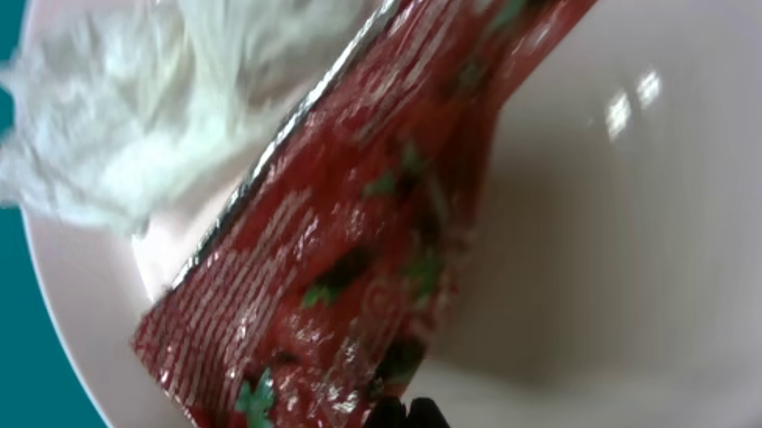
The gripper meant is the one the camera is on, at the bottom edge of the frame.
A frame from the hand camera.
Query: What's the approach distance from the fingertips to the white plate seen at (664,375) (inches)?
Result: ~0.4 inches
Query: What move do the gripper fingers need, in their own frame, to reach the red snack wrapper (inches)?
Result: left 0.9 inches, up 0.6 inches, forward 0.3 inches
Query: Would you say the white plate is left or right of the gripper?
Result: right
